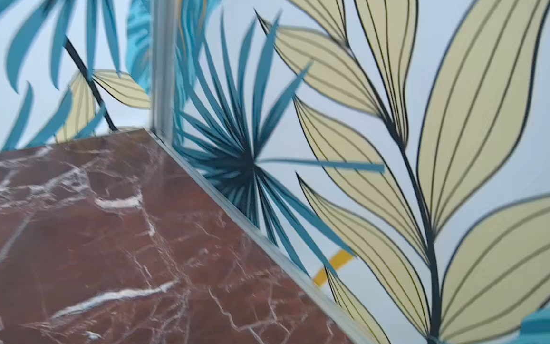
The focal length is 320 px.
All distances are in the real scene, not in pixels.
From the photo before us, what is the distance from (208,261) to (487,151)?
27.9 cm

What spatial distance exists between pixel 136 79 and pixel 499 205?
563mm

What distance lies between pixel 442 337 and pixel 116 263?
0.351m

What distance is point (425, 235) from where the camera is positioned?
35.0 centimetres

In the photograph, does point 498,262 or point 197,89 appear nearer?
point 498,262

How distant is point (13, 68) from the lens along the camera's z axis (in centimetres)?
43.8

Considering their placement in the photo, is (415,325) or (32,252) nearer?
(32,252)

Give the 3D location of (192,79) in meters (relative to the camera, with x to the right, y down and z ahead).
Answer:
(-0.152, -0.152, 0.573)

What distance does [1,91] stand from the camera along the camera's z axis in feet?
1.427

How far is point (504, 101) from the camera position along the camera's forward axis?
29.2 cm

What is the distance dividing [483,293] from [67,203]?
18.44 inches

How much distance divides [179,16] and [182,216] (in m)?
0.339

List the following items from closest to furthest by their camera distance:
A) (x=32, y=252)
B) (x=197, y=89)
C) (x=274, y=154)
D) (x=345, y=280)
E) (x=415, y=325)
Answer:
(x=32, y=252), (x=415, y=325), (x=345, y=280), (x=274, y=154), (x=197, y=89)

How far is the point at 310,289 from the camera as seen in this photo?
0.387 m

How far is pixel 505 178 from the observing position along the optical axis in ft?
0.986

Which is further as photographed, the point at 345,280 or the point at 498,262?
the point at 345,280

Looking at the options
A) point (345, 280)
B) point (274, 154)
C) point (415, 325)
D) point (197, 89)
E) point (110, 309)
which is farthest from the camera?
point (197, 89)

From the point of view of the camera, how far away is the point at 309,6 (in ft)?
1.268

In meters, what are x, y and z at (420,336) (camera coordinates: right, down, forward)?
(0.150, 0.166, 0.374)

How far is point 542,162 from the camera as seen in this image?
0.285 metres

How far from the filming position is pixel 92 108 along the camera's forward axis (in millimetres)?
552

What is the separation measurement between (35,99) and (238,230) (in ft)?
1.304

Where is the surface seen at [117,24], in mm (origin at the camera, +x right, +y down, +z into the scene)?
(-273, -238, 534)
